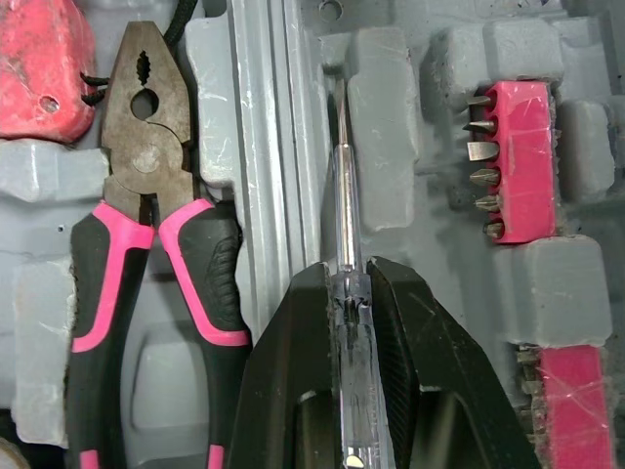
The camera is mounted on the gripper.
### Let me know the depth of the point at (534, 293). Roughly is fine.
approx. 11 cm

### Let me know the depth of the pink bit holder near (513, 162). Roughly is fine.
approx. 11 cm

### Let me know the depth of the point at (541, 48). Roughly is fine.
approx. 11 cm

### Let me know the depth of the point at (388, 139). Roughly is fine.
approx. 12 cm

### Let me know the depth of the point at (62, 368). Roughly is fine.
approx. 11 cm

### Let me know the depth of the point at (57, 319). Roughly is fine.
approx. 11 cm

